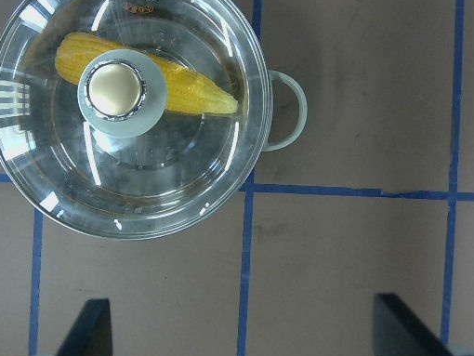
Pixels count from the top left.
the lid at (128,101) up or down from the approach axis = up
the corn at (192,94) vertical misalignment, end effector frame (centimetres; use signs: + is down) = -8.4
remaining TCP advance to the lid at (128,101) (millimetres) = 153
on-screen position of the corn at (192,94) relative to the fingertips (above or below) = above
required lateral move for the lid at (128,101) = left
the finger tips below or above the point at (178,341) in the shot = above
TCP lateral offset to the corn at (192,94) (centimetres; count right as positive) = -2.6
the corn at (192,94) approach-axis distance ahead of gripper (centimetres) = 26.1
